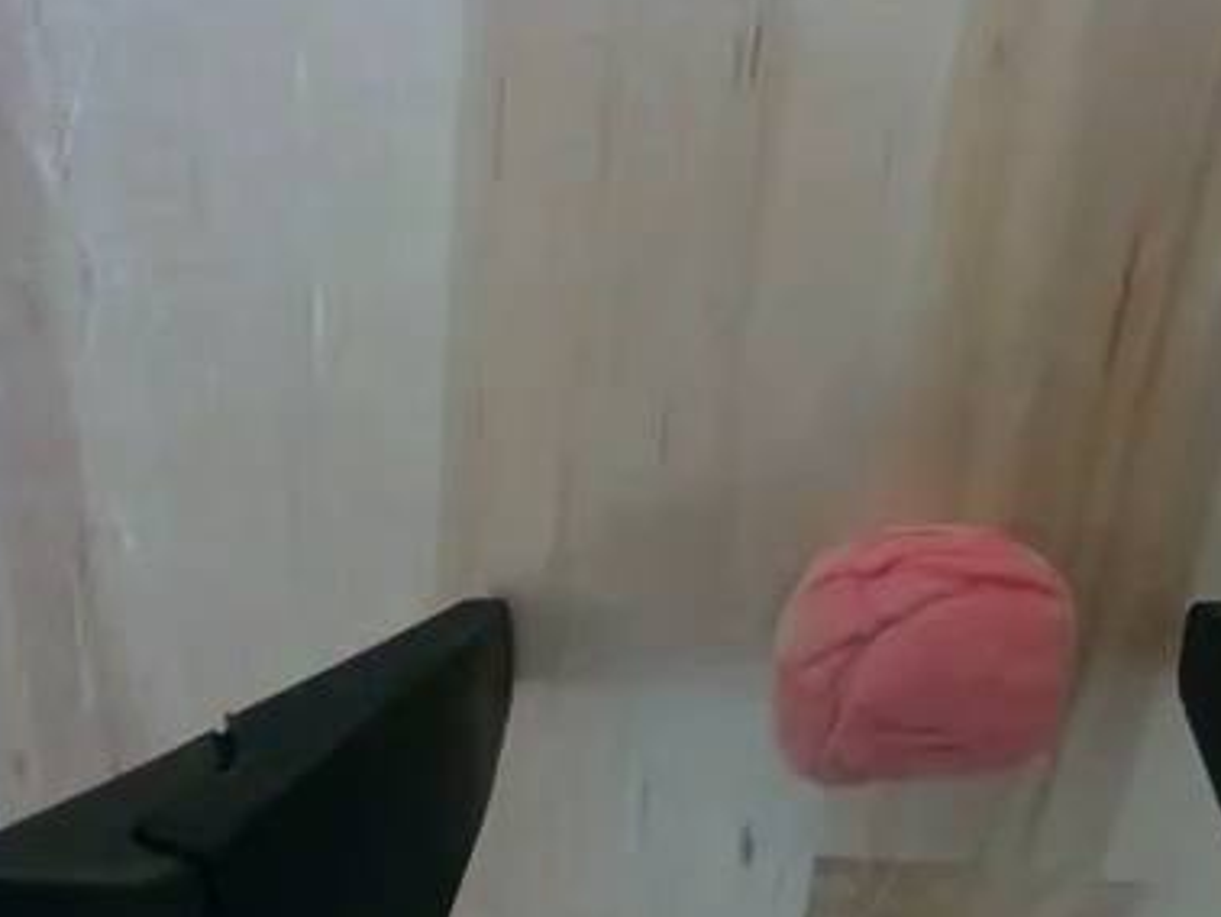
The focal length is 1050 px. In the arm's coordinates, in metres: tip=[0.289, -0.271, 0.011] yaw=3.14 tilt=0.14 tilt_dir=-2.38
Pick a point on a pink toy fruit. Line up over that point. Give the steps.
Pink toy fruit: pixel (925, 657)
Spot straight below the gripper: (838, 614)
Gap right in the image ≈ 0.010 m
Gap up in the image ≈ -0.005 m
Image right, in the arm's axes = (cos(yaw), sin(yaw)) = (cos(3.14), sin(3.14)) = (-1.000, 0.002)
Image up, in the arm's axes = (-sin(yaw), cos(yaw)) = (-0.002, -1.000)
Move = gap right × image right + gap up × image up = 0.010 × (-1.000, 0.002) + (-0.005) × (-0.002, -1.000) = (-0.010, 0.005) m
Goal = tip + move = (0.289, -0.271) + (-0.010, 0.005) = (0.279, -0.266) m
Distance to move = √((-0.010)² + 0.005²) = 0.011 m
Lined up already (within 0.02 m)? 0.011 < 0.02, so yes
